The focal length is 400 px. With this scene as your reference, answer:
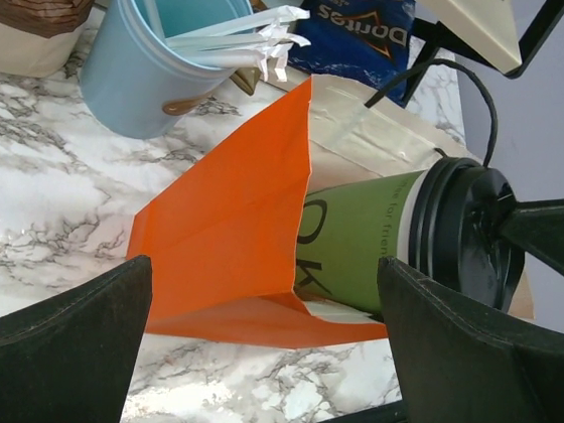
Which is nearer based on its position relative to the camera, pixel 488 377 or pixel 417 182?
pixel 488 377

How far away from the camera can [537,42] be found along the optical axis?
1.549ft

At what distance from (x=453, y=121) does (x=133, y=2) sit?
0.72 m

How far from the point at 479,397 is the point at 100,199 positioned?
0.37 meters

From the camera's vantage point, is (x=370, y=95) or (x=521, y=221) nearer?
(x=521, y=221)

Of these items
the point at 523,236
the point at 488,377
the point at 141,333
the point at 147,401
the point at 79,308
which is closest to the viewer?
the point at 488,377

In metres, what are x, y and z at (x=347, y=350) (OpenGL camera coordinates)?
(0.089, -0.188, -0.529)

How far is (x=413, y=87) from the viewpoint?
2.029 ft

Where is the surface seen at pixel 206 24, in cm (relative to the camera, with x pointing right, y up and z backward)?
(-7.0, 17.4, -36.8)

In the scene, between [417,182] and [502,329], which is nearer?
[502,329]

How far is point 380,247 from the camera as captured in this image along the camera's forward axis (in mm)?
174

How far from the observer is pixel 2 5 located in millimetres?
257

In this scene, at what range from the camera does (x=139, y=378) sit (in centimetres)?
36.7

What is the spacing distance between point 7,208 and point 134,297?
0.900 ft

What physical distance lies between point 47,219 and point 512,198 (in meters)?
0.36

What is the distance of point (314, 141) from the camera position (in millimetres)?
259

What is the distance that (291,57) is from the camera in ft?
1.71

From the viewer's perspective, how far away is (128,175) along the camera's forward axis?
0.40m

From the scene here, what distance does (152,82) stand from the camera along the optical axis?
31.1 cm

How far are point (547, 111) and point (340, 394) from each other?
668mm

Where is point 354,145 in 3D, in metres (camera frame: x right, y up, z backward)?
(0.049, 0.045, -0.268)

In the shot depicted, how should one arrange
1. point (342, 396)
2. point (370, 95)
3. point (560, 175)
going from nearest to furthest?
point (370, 95) < point (342, 396) < point (560, 175)

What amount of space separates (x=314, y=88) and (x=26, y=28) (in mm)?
216
